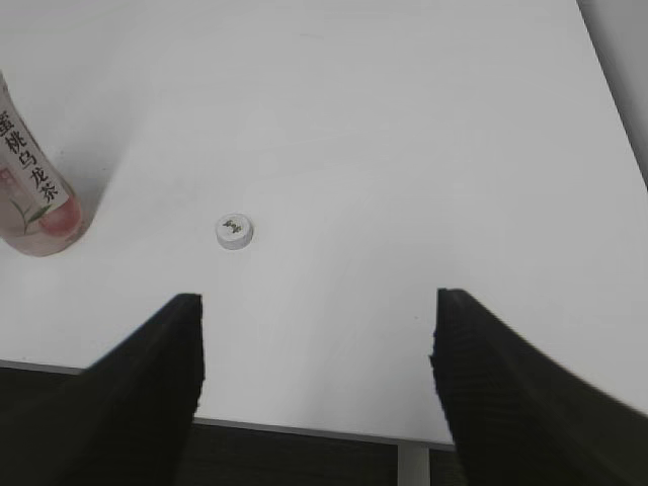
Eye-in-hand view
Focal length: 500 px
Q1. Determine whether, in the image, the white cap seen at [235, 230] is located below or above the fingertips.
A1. above

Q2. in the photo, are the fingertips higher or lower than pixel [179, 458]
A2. higher

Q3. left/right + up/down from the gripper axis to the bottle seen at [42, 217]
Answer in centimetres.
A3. left 20.5 cm, down 7.7 cm

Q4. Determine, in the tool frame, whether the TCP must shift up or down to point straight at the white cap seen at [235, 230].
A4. down

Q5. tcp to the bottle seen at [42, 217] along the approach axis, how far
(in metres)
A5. ~0.251 m

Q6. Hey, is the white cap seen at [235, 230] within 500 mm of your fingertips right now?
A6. yes

